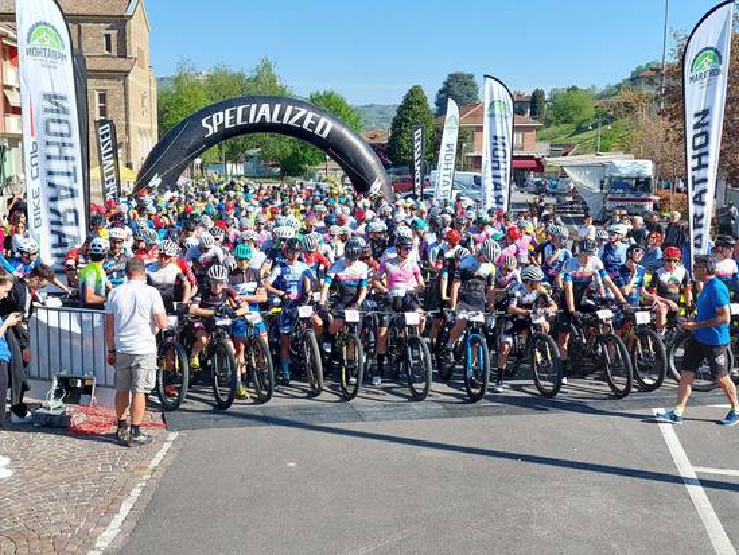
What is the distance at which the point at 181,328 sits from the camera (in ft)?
29.1

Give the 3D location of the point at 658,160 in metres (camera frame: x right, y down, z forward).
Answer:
(13.97, -5.62, 38.88)

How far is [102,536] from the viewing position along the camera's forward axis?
17.4ft

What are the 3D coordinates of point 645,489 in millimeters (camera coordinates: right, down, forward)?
(2132, 1638, 6223)

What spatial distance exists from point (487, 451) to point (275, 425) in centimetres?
210

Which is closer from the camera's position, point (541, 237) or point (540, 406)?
point (540, 406)

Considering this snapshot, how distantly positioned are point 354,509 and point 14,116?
48.3 meters

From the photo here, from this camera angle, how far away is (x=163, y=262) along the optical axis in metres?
9.04

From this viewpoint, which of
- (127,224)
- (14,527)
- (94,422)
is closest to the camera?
(14,527)

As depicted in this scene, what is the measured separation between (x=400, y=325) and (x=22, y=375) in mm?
4045

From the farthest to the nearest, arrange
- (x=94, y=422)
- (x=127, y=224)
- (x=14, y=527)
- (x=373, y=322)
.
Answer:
(x=127, y=224) > (x=373, y=322) > (x=94, y=422) > (x=14, y=527)

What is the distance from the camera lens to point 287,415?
8.13 metres

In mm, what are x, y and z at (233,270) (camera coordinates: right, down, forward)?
(-1568, -85, 9244)

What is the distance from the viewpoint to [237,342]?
868cm

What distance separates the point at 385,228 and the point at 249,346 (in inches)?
243

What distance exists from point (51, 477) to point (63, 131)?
16.3ft

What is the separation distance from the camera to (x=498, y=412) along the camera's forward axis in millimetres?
8302

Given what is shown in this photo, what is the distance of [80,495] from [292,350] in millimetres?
3723

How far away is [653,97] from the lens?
42.0 meters

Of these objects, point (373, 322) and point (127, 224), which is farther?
point (127, 224)

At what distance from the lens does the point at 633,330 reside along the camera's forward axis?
9498mm

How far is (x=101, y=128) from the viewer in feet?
74.4

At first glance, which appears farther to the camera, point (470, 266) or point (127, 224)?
point (127, 224)
